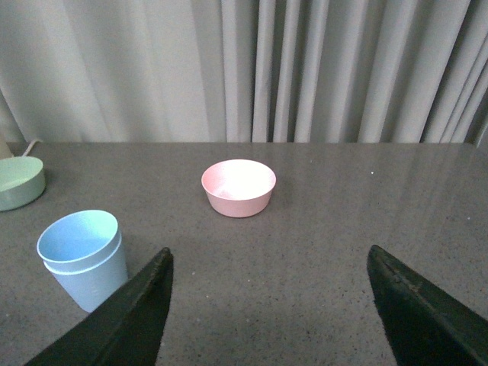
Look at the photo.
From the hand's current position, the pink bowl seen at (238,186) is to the left.
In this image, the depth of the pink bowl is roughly 546mm.
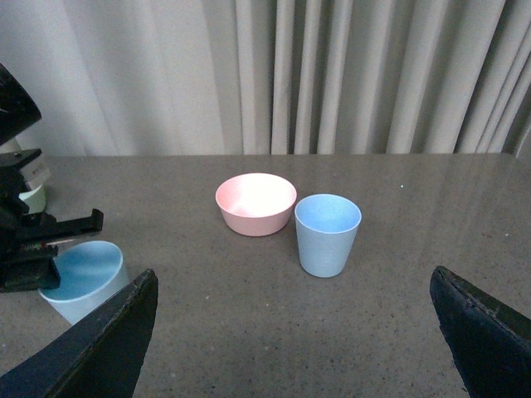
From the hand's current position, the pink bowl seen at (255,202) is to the left.
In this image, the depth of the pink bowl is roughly 545mm.
